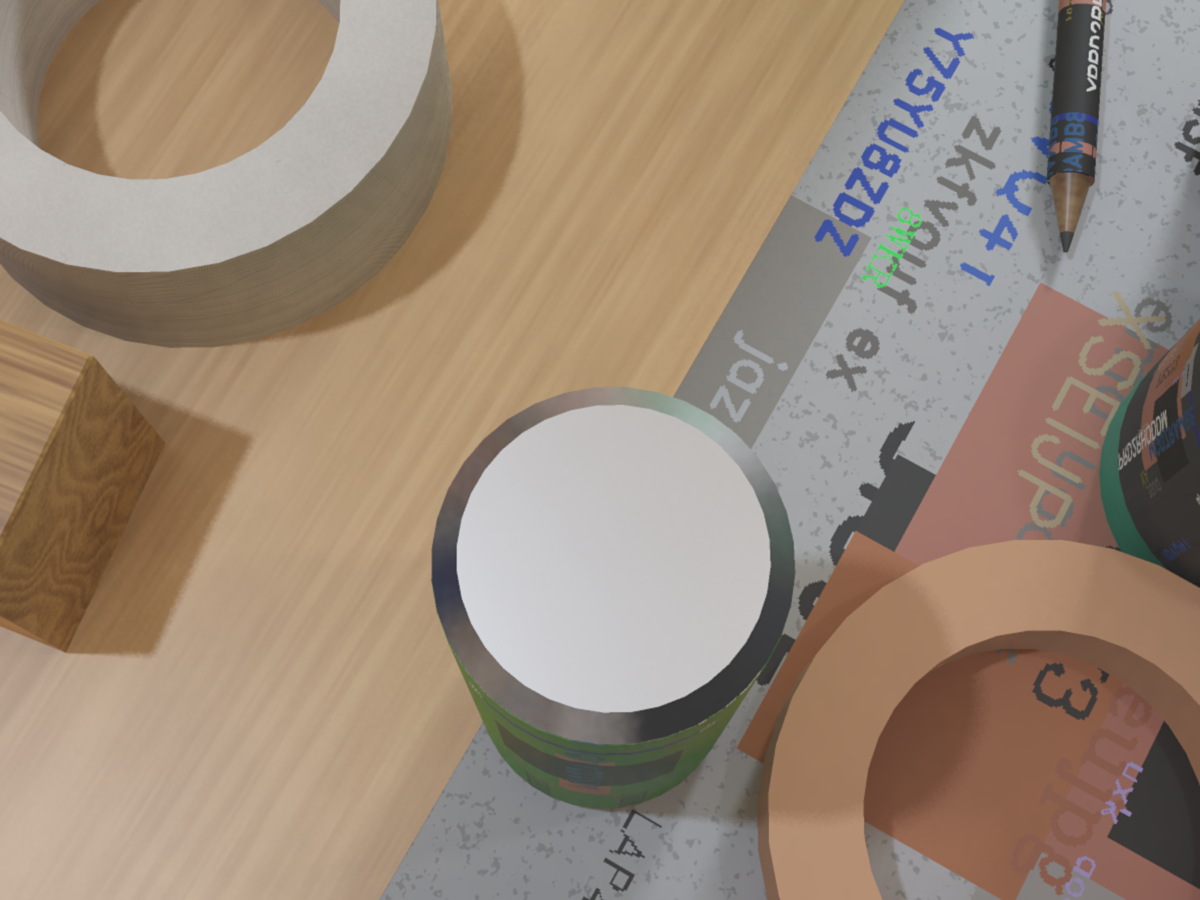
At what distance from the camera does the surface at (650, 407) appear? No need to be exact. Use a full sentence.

Seen from the camera, the surface at (650, 407) lies at a depth of 272 mm.

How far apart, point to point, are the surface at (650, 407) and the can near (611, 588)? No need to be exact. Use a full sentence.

A straight line from the surface at (650, 407) to the can near (611, 588) would be 28 mm long.

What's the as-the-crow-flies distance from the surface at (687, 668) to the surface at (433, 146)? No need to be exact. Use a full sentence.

A straight line from the surface at (687, 668) to the surface at (433, 146) would be 182 mm long.

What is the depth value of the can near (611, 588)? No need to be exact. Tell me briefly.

The depth of the can near (611, 588) is 264 mm.

